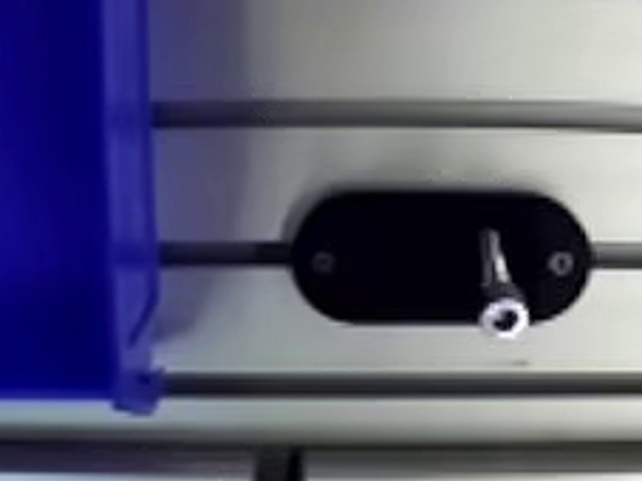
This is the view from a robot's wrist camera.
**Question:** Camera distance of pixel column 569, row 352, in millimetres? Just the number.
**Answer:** 391

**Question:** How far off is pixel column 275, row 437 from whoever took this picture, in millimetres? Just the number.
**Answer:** 403

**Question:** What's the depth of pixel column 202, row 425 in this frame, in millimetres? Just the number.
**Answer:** 402

